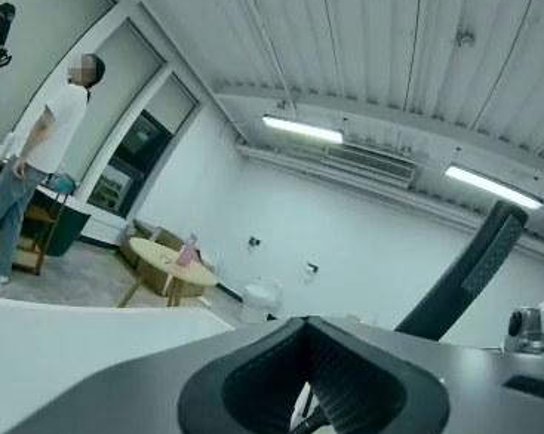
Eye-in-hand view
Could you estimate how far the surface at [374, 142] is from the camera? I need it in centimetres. 257.4
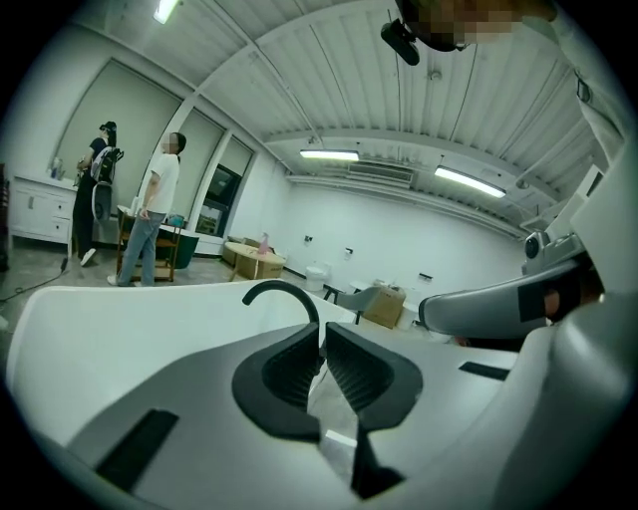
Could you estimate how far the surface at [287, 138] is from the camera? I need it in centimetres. 233.2
